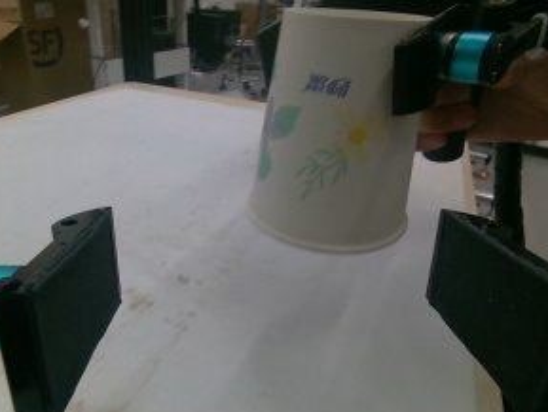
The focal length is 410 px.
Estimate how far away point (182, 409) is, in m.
0.177
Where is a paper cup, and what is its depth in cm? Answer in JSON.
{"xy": [327, 202], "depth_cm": 15.0}
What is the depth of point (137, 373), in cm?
19.1
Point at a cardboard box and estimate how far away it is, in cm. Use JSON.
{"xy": [35, 31], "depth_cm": 228.1}
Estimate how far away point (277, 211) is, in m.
0.160
